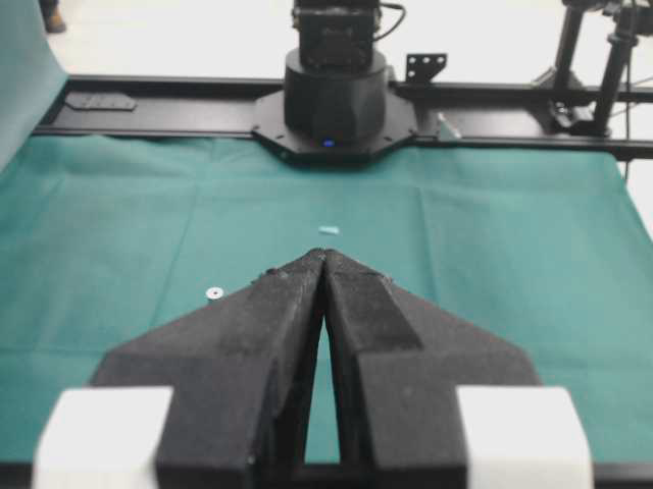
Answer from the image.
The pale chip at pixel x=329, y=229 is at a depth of 621mm.
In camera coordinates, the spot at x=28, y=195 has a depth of 648mm.
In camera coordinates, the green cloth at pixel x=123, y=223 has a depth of 618mm.
